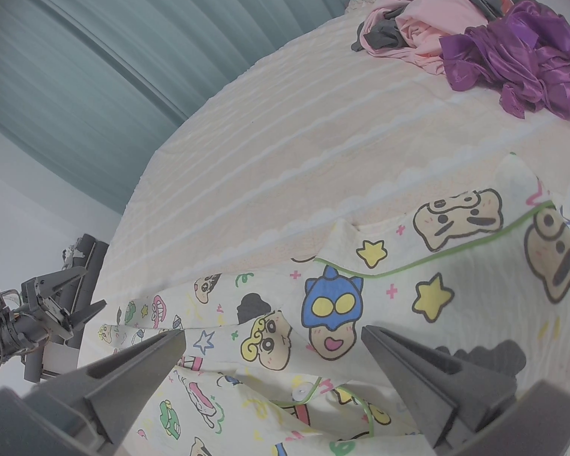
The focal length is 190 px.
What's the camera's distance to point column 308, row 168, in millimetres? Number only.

220

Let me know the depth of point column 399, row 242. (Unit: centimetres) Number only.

11.5

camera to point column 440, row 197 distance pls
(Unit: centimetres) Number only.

12.7

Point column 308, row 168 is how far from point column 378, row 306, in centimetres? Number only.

16.7

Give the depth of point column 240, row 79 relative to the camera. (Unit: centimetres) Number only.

77.5

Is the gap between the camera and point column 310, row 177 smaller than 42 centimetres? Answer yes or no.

yes

